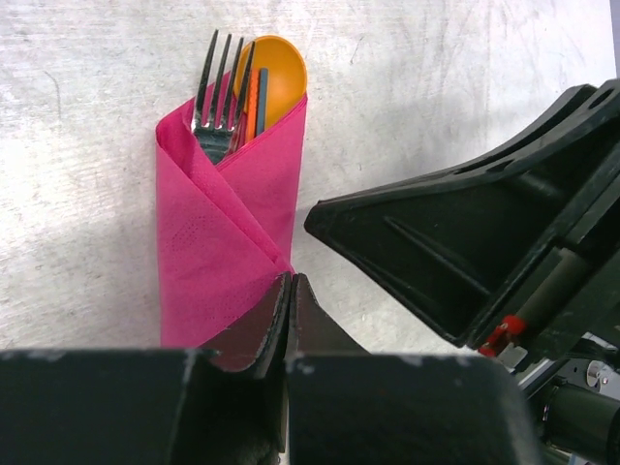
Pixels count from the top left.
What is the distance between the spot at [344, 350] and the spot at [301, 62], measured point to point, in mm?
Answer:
187 mm
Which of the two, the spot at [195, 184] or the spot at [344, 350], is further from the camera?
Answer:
the spot at [195, 184]
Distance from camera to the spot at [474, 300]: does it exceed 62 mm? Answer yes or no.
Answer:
yes
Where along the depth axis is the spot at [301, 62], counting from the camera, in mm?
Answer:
217 mm
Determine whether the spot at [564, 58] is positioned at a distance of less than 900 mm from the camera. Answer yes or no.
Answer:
yes
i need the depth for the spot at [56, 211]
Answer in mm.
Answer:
168 mm
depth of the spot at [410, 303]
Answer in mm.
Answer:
151 mm
